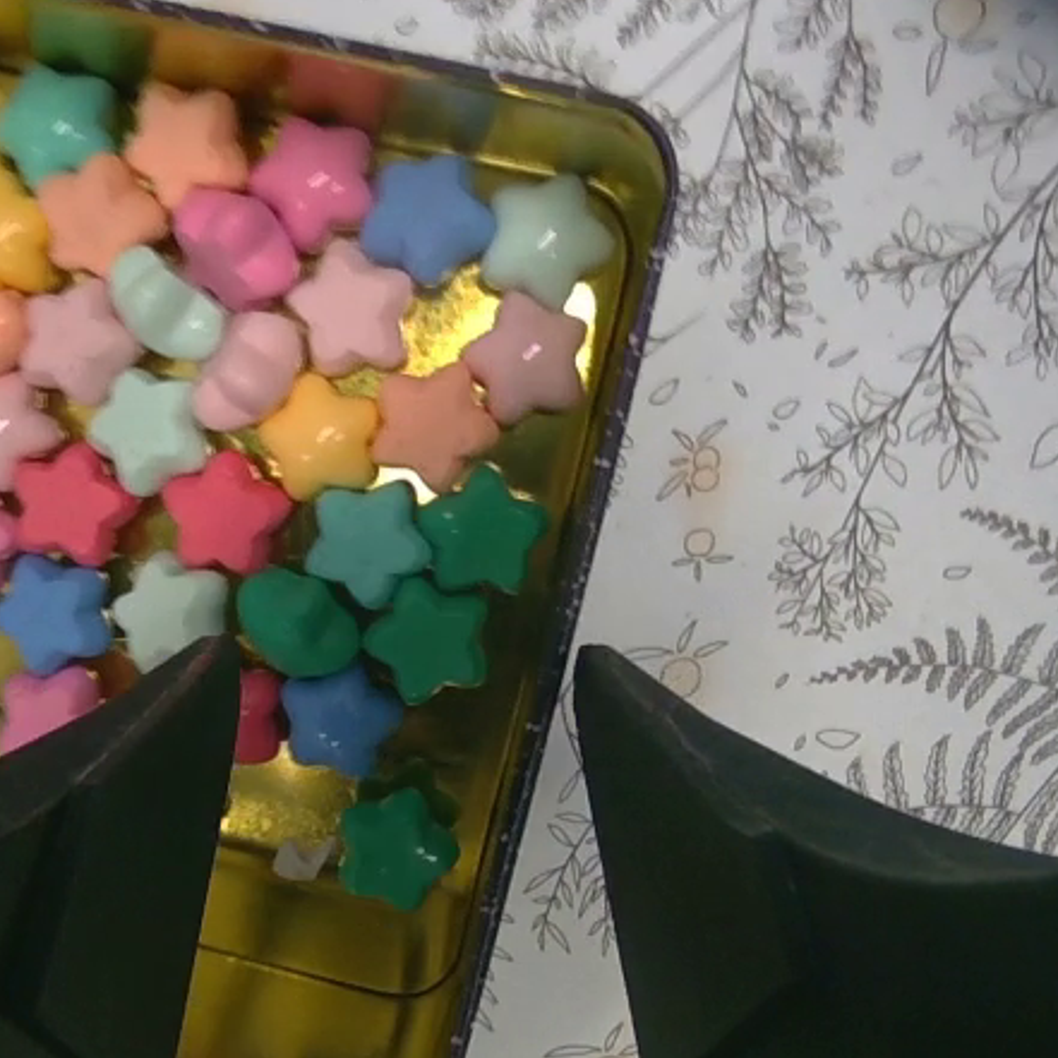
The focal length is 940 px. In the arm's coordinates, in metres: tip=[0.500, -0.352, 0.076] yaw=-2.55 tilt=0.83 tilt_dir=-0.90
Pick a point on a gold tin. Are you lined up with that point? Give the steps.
Gold tin: at (332, 996)
Where the gripper would land if lowered straight down: (417, 640)
Offset right in the picture ≈ -0.019 m
Offset up in the picture ≈ -0.078 m
Picture right, in the arm's axes = (cos(yaw), sin(yaw)) = (cos(-2.55), sin(-2.55)) = (-0.830, -0.558)
Picture up, in the arm's axes = (-sin(yaw), cos(yaw)) = (0.558, -0.830)
Move = offset right × picture right + offset up × picture up = -0.019 × (-0.830, -0.558) + (-0.078) × (0.558, -0.830) = (-0.028, 0.075) m
Target = tip + move = (0.500, -0.352) + (-0.028, 0.075) = (0.472, -0.277) m
Length of the move = √((-0.028)² + 0.075²) = 0.080 m
Lined up (within 0.02 m)? 0.080 ≥ 0.02, so no
